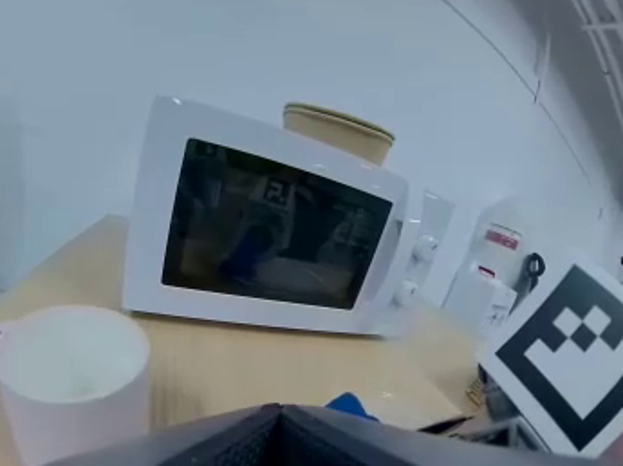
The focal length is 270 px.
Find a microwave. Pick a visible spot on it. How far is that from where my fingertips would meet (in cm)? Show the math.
Where the fingertips would meet: at (295, 393), depth ~ 11.0 cm
Microwave: at (260, 224), depth ~ 31.6 cm
Forward = object depth - fingertip depth = 31.6 - 11.0 = 20.6 cm
Right of the fingertips ~ -2.7 cm
Down from the fingertips ~ -10.4 cm
Straight-line distance = sqrt(forward**2 + right**2 + down**2) = sqrt(20.6**2 + (-2.7)**2 + (-10.4)**2) = 23.2 cm
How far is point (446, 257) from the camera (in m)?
1.448
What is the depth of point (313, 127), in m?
0.348
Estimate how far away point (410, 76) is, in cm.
101.1
